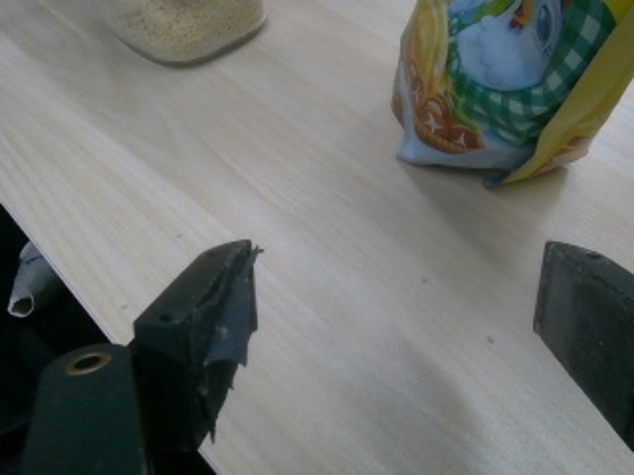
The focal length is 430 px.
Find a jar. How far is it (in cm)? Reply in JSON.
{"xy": [177, 30], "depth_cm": 20.3}
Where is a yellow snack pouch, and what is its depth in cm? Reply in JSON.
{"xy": [518, 68], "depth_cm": 12.5}
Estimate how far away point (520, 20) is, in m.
0.123
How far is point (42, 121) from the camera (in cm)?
19.0
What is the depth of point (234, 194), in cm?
17.2
